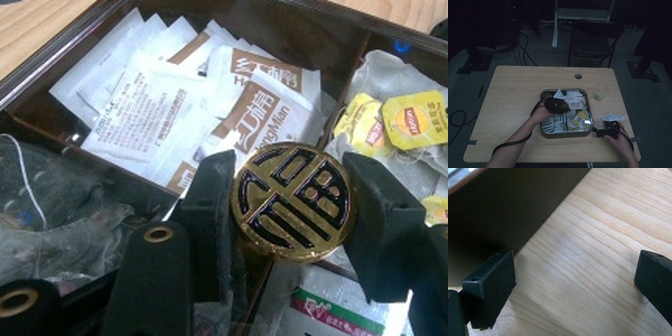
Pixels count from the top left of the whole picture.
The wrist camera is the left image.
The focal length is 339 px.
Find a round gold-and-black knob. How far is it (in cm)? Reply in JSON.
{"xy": [293, 201], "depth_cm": 8.7}
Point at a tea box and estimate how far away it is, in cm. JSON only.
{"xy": [27, 92], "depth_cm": 14.3}
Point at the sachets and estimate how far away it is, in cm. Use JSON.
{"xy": [162, 100], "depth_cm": 17.1}
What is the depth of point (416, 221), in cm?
7.3
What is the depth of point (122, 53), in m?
0.182
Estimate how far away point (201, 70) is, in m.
0.188
